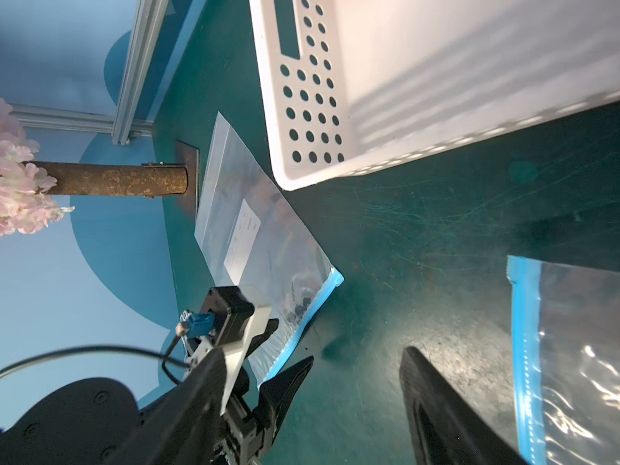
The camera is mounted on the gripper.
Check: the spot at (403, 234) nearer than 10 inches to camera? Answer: yes
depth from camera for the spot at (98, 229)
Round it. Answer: 27 inches
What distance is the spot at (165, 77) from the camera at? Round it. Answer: 22 inches
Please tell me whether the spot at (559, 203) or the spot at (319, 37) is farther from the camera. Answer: the spot at (319, 37)
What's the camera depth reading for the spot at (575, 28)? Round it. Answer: 5 inches
